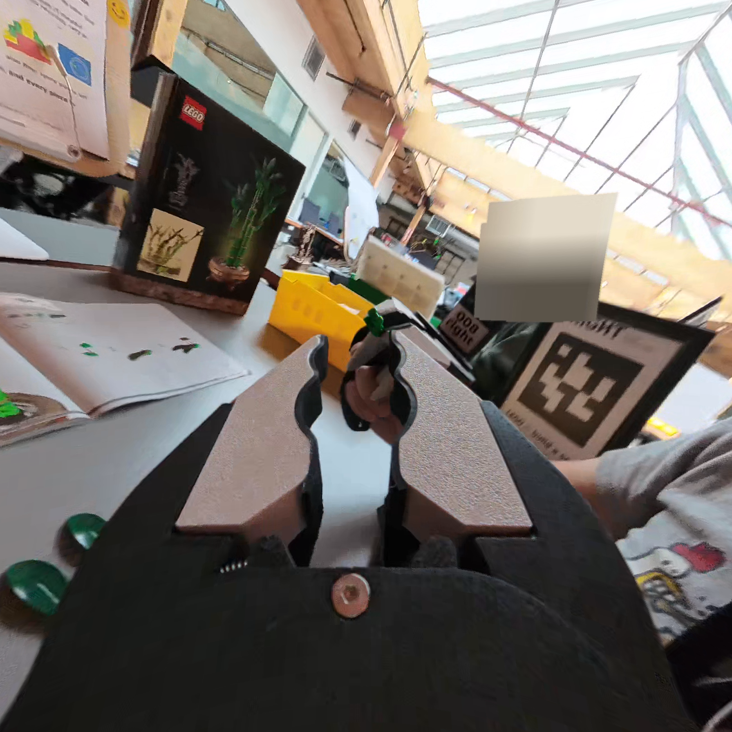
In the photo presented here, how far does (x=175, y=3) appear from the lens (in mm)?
2273

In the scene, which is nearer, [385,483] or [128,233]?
[385,483]

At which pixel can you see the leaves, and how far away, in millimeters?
[36,585], 151 millimeters

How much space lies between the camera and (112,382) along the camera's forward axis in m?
0.281

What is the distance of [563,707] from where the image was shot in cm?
4.0

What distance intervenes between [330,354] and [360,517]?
1.084ft

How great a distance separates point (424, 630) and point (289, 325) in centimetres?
58.3

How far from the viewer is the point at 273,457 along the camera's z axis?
7.7cm

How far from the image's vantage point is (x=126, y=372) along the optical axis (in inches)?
12.02

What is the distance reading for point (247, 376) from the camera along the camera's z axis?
1.370ft

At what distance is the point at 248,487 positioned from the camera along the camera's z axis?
7.0 centimetres

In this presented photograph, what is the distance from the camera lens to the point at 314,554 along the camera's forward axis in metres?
0.247

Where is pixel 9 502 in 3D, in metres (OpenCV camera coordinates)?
(-0.196, 0.075, 0.176)

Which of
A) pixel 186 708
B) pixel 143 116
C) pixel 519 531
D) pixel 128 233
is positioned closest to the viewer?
pixel 186 708

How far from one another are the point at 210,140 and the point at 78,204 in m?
2.377

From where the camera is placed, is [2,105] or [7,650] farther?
[2,105]

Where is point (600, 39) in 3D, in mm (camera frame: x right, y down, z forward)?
(3526, -4945, 5062)

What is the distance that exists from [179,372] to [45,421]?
0.134 metres
